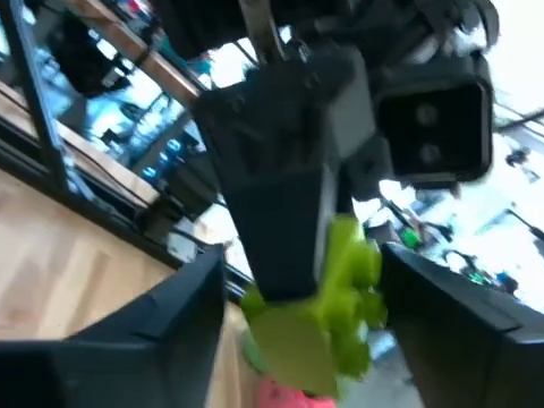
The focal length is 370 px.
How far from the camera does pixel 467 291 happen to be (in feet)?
0.240

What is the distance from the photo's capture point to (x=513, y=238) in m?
3.782

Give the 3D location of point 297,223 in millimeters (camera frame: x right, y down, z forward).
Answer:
(6, 5, 86)

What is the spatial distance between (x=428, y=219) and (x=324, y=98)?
4.247 metres

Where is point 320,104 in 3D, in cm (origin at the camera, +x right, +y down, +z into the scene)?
(1.4, -2.9, 11.0)

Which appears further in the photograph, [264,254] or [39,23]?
[39,23]

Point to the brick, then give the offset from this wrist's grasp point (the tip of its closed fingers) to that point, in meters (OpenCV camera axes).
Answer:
(317,300), offset (-0.002, 0.003, -0.029)

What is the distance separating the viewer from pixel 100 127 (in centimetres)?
213.5

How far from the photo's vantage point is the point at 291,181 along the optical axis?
0.095 meters

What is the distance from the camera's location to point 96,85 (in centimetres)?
184.5

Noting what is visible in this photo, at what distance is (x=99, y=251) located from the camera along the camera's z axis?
48.5cm

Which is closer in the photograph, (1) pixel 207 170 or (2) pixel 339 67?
(2) pixel 339 67

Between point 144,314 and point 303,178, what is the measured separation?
4.9cm

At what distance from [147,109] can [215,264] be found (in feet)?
7.408

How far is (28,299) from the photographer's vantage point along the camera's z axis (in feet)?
1.201

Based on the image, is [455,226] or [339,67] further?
[455,226]

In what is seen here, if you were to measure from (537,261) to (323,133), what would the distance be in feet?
14.622

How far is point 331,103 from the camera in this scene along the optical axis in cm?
10.8
